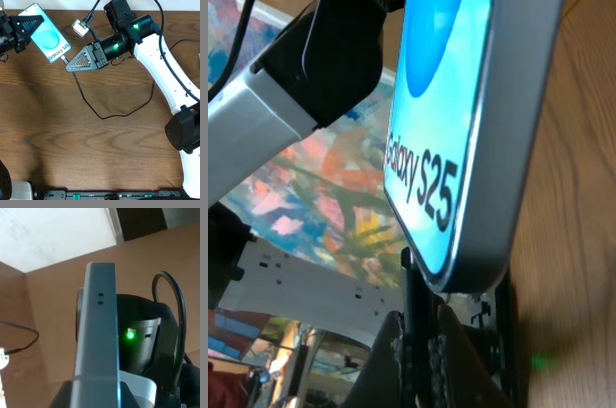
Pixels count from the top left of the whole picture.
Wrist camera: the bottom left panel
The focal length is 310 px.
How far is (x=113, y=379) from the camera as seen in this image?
0.078 m

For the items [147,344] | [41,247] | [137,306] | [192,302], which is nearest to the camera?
[147,344]

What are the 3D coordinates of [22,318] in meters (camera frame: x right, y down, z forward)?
(-0.253, 0.033, 1.013)

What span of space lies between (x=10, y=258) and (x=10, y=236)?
0.567ft

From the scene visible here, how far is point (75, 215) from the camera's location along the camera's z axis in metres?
0.755

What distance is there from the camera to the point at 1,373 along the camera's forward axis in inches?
31.05

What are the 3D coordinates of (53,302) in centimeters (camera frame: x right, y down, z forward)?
(-16.4, -2.2, 110.4)

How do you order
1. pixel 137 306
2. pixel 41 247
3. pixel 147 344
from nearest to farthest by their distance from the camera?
pixel 147 344
pixel 137 306
pixel 41 247

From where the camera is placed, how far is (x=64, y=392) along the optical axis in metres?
0.084

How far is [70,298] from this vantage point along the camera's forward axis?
1.094 meters

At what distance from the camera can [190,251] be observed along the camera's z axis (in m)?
1.007

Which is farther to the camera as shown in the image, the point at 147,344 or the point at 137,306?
the point at 137,306

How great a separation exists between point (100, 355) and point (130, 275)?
0.970 m

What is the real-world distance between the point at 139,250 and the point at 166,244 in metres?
0.093

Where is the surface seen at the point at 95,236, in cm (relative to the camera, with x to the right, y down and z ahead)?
(-1.5, -21.9, 93.8)

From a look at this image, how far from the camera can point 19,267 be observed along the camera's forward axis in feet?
3.457

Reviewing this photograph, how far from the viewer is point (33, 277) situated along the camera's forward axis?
112.2 centimetres

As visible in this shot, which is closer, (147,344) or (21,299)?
(147,344)

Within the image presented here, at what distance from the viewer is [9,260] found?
3.150ft

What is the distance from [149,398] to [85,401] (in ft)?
0.377

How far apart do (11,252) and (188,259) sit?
0.554 m

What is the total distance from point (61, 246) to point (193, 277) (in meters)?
0.431
